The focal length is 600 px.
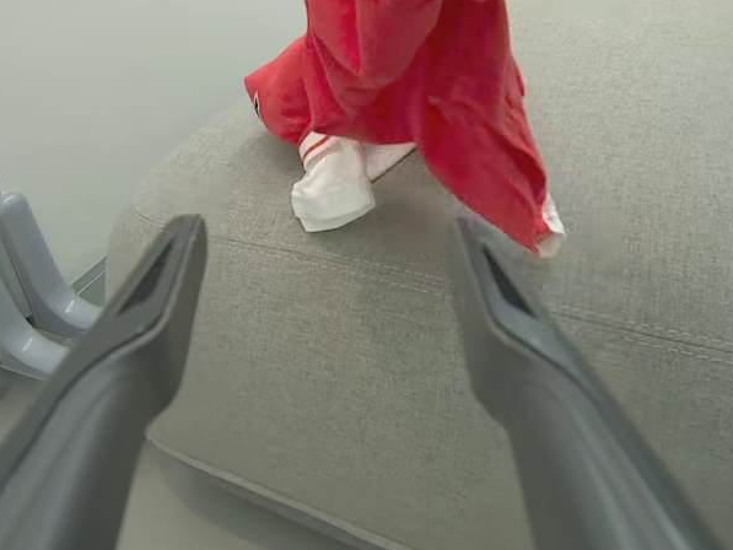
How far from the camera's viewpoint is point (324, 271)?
0.37m

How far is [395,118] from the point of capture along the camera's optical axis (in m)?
0.36

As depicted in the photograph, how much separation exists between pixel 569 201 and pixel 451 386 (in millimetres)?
130

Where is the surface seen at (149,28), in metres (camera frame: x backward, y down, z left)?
(-0.813, -0.357, 0.312)

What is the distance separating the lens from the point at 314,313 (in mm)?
375

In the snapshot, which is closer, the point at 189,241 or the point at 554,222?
the point at 189,241

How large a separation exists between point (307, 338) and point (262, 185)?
0.371ft

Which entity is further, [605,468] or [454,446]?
[454,446]

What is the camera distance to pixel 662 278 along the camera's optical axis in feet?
1.09

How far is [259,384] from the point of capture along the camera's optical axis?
0.41 m

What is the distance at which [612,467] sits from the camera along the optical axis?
2.74 inches

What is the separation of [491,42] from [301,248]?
166 mm

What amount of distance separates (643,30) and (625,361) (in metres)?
0.41

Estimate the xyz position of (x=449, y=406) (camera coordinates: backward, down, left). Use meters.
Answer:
(-0.355, 0.073, -0.047)

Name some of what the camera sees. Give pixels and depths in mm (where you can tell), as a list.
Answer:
- seat [700, 225]: 350 mm
- clothing [416, 4]

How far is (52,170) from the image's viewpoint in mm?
707

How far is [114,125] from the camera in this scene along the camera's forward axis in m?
0.79

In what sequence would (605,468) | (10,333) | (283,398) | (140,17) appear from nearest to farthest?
(605,468) < (283,398) < (10,333) < (140,17)
